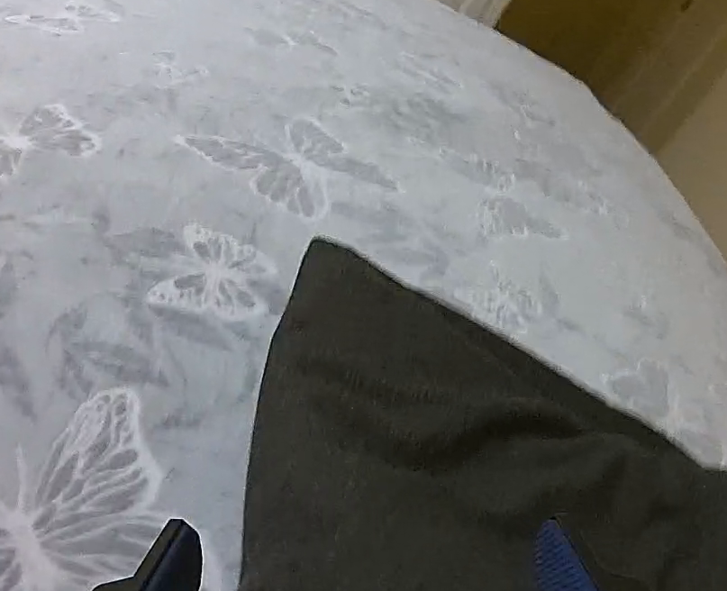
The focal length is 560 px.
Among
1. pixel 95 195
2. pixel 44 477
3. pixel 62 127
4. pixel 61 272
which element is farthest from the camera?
pixel 62 127

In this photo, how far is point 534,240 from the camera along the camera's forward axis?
18.83 inches

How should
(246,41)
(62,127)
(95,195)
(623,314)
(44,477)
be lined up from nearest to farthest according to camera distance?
(44,477) < (95,195) < (62,127) < (623,314) < (246,41)

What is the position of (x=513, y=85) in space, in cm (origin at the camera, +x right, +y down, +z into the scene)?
(26.7, -39.0, 94.3)

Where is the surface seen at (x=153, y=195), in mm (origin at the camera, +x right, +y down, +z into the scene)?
(-120, -61, 305)

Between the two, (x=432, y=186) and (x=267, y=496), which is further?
(x=432, y=186)

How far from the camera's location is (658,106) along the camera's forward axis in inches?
109.95

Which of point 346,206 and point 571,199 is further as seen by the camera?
point 571,199

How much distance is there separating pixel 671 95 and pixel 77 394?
3.350 meters

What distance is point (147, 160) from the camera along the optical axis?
32.9 centimetres

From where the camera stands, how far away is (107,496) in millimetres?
174

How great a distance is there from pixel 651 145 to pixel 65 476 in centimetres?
326.4

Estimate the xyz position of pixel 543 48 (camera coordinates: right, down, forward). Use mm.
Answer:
(1398, -2017, 3993)

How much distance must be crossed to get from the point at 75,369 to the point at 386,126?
39.4 centimetres

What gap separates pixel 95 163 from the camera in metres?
0.307

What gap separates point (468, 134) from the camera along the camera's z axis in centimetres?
61.0

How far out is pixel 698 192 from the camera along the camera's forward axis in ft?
7.726

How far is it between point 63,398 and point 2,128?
0.720 feet

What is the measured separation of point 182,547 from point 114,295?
6.74 inches

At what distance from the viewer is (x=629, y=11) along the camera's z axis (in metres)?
3.307

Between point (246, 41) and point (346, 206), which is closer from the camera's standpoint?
point (346, 206)

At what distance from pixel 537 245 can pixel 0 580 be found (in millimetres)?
454

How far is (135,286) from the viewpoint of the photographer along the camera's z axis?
25.0cm
